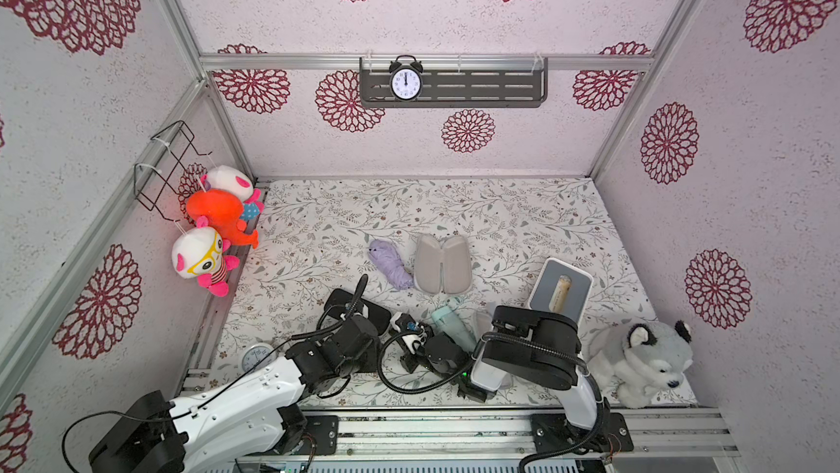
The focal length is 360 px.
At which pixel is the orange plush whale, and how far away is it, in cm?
(213, 207), 91.1 cm
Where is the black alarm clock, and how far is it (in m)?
(406, 84), 0.921 m
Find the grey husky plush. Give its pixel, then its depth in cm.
(615, 354), 77.3 cm
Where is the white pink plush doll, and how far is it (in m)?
(229, 180), 0.963 m
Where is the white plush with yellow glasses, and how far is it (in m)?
(197, 252), 0.813 m
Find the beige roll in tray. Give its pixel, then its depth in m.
(562, 290), 0.947 m
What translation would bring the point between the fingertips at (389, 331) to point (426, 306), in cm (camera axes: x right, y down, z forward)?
9.4, -4.7, 5.4
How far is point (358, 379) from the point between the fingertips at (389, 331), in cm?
12.9
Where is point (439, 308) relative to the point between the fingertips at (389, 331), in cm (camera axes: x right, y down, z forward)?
12.8, -4.6, 3.6
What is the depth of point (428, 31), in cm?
90.7
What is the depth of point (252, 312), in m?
0.936
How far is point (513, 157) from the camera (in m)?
1.229
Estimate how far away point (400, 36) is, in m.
0.918
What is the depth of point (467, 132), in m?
1.158
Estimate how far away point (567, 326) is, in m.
0.534
